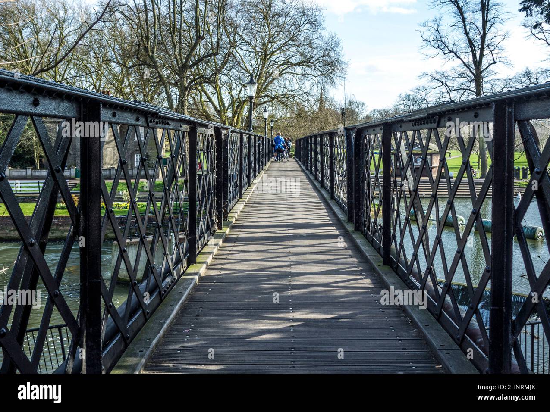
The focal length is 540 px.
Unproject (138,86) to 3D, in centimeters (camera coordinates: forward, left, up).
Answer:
(2899, 728, 637)

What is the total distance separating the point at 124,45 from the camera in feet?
81.9

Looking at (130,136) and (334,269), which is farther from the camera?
(334,269)

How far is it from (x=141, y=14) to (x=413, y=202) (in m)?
21.0

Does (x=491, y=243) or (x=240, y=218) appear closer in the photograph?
(x=491, y=243)

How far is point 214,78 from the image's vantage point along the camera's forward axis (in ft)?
74.5

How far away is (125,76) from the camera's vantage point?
1109 inches

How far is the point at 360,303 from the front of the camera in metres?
4.84

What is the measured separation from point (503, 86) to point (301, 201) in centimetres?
1434

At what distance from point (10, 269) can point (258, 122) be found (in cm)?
2146

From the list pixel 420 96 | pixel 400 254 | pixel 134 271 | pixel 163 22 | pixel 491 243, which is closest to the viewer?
pixel 491 243

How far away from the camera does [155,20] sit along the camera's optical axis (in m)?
19.9

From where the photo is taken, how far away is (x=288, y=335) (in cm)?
404

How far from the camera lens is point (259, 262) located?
6.40 m

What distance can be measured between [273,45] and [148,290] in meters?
33.6

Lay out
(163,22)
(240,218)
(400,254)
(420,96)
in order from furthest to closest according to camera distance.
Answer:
1. (420,96)
2. (163,22)
3. (240,218)
4. (400,254)

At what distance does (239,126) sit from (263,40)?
5848 mm

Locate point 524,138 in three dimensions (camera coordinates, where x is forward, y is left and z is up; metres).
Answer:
(2.75, -1.26, 0.34)

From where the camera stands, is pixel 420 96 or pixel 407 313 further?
pixel 420 96

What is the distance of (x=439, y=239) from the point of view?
13.6 ft

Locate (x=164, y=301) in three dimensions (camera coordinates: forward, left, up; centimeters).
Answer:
(467, 95, -83)

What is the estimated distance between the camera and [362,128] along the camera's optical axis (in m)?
7.65
